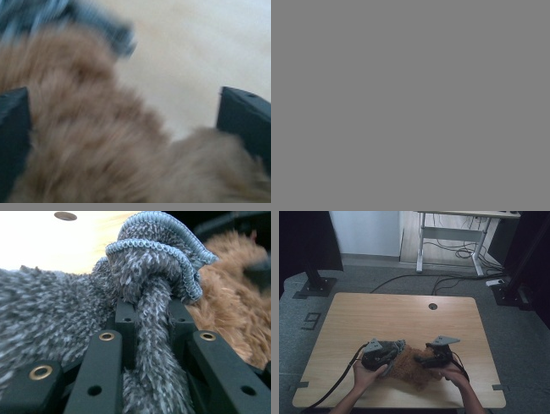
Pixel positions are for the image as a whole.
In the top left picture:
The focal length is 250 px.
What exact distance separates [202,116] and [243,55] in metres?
0.091

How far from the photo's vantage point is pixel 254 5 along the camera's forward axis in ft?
1.083

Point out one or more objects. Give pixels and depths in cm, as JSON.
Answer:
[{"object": "brown soft toy", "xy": [99, 162], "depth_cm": 8.6}]

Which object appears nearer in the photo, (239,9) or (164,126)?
(164,126)

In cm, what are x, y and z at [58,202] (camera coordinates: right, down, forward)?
(-2.6, 3.3, 8.2)

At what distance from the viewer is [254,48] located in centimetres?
28.5

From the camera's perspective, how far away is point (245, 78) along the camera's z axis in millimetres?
261

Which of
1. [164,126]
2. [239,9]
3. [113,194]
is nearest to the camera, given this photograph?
[113,194]

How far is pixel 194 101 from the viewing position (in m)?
0.248

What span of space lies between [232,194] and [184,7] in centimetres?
30.0

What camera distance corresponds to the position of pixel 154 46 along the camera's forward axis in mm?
295

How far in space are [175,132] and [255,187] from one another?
148 mm

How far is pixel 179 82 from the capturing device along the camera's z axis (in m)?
0.262

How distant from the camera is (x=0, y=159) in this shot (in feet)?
0.221

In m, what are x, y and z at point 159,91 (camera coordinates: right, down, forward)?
(0.023, -0.010, 0.256)

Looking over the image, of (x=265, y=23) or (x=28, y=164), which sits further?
(x=265, y=23)

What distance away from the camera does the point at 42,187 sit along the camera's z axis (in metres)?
0.083

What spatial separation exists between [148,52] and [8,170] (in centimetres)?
23.7
